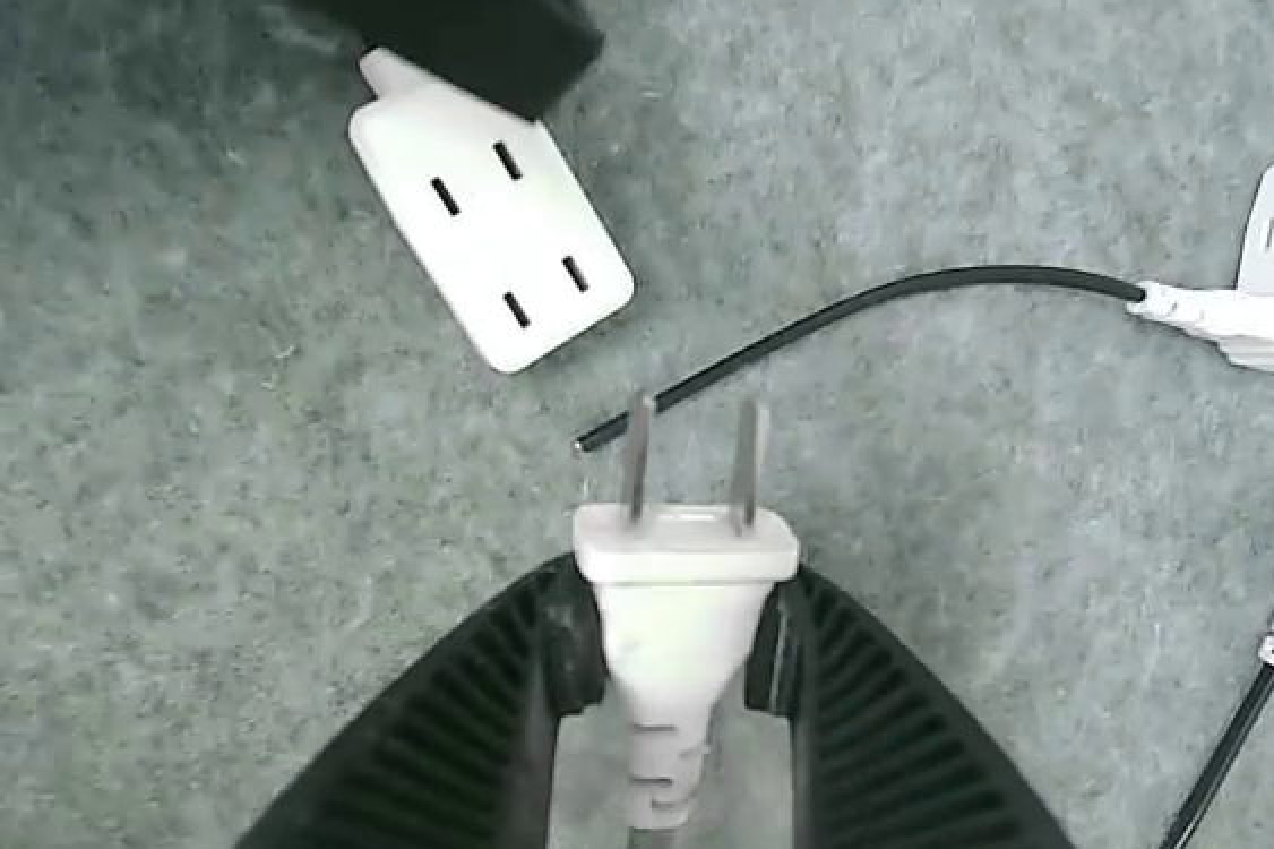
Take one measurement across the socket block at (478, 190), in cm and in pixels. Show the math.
Real size ~ 3.0 cm
Edge pixels: (403, 238), (554, 143)
Size in the image = sqrt((554 - 403)**2 + (238 - 143)**2) = 178 px
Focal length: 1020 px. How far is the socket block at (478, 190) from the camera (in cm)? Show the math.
Distance from the camera = focal length * real size / size in the image = 1020 * 3.0 / 178 = 17.2 cm
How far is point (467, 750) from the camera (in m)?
0.095
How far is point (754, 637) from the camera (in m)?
0.124
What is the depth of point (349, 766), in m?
0.090
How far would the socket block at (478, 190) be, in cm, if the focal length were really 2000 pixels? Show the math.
Distance from the camera = focal length * real size / size in the image = 2000 * 3.0 / 178 = 33.7 cm
